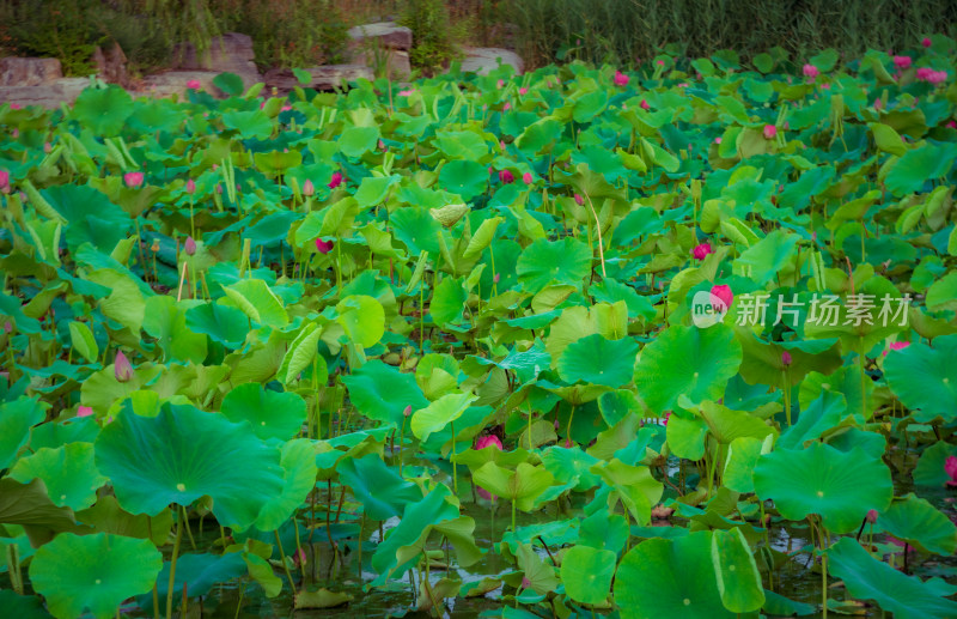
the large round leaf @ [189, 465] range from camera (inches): 150.9
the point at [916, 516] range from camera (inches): 158.9
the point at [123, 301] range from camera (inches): 192.1
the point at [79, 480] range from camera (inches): 158.8
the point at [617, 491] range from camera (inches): 157.6
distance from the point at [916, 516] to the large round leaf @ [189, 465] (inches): 82.0
